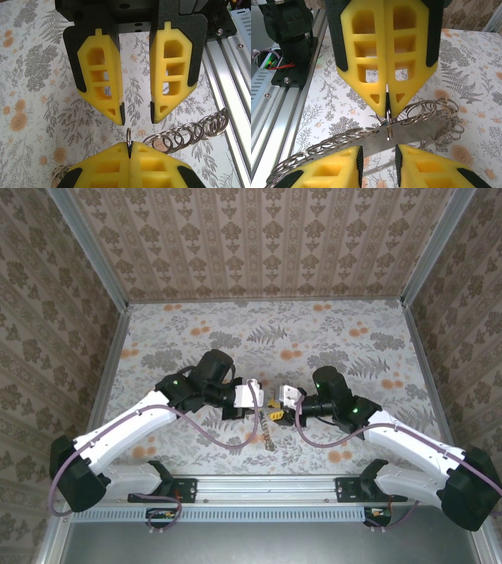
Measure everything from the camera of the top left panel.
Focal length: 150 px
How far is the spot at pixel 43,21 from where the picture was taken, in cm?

about 47.8 centimetres

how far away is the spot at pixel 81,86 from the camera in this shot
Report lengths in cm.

about 9.7 centimetres

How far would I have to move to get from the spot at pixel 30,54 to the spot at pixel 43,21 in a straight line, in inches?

about 4.8 inches

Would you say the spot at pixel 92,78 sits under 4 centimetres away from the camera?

no

